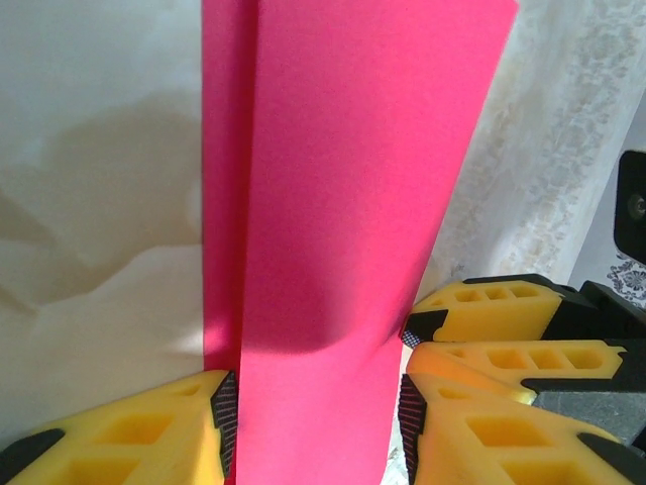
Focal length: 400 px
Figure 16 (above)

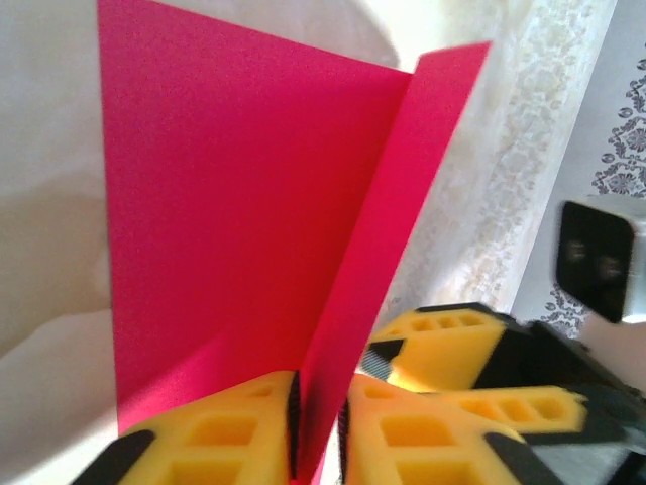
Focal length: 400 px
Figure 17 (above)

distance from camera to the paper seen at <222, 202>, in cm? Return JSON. {"result_cm": 9.1}
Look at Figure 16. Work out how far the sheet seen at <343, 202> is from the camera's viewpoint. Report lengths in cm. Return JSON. {"result_cm": 9.8}
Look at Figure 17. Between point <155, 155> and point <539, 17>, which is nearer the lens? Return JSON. {"result": "point <155, 155>"}
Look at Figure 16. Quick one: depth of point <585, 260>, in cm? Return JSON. {"result_cm": 58.6}
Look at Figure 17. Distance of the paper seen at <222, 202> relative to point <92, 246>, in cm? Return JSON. {"result_cm": 2.9}
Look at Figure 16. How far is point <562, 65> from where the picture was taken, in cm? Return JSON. {"result_cm": 20.0}
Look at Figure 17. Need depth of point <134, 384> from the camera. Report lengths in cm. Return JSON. {"result_cm": 8.9}
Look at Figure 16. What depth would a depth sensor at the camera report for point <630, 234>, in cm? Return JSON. {"result_cm": 15.6}
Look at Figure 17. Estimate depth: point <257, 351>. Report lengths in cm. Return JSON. {"result_cm": 12.0}
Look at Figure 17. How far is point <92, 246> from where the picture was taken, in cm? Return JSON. {"result_cm": 7.1}
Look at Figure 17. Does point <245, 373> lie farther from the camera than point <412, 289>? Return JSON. {"result": false}
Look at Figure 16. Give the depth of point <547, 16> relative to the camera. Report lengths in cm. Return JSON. {"result_cm": 16.3}
